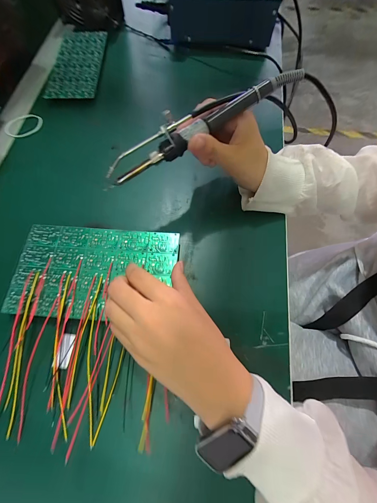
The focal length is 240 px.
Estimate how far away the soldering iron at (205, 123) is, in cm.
22.1
